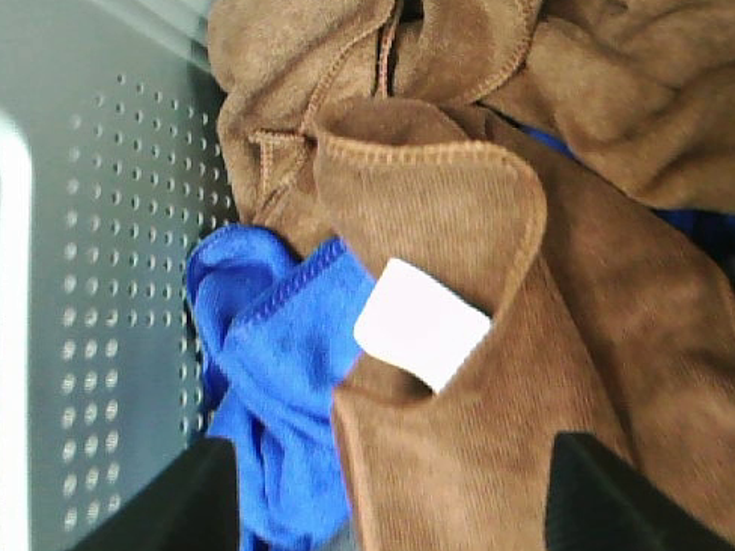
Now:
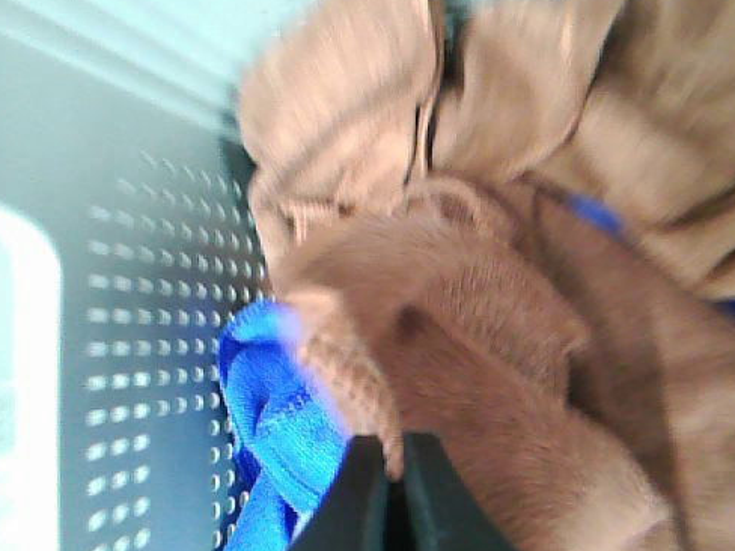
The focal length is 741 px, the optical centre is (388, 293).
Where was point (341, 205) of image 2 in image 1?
[305, 135]
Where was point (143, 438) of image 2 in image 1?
[114, 345]
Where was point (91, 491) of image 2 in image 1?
[63, 389]
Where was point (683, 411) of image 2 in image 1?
[621, 312]
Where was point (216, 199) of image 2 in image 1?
[186, 127]
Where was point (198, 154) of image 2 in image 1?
[170, 80]
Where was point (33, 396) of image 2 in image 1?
[10, 289]
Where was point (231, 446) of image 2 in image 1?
[198, 365]
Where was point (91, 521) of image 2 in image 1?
[64, 414]
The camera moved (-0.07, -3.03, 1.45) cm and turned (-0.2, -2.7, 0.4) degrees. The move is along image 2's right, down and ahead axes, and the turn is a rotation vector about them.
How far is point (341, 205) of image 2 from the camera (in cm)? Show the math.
Match in image 1: (305, 135)
Lens distortion: small
Without the rotation = (305, 135) rotated by (0.2, 2.7, -0.4) degrees = (339, 133)
Disparity in y = 133 - 205 = -72 px
Pixels from centre = 133 - 293 = -160 px
Depth = (focal length · move down - pixels from centre · move ahead) / disparity = (741 · (-3.03) - (-160) · 1.45) / (-72) = (-2245.23 - (-232)) / (-72) = -2013.23 / (-72) = 28.0 cm
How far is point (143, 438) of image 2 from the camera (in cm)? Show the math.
Match in image 1: (114, 345)
Lens distortion: small
Without the rotation = (114, 345) rotated by (0.2, 2.7, -0.4) degrees = (153, 343)
Disparity in y = 343 - 438 = -95 px
Pixels from centre = 343 - 293 = 50 px
Depth = (focal length · move down - pixels from centre · move ahead) / disparity = (741 · (-3.03) - 50 · 1.45) / (-95) = (-2245.23 - 72.5) / (-95) = -2317.73 / (-95) = 24.4 cm
